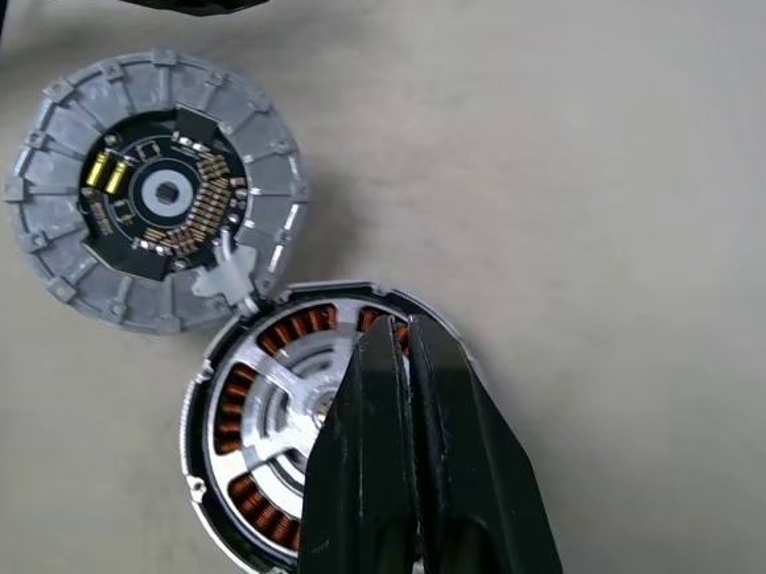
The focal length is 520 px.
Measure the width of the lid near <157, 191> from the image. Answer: 3.3 in
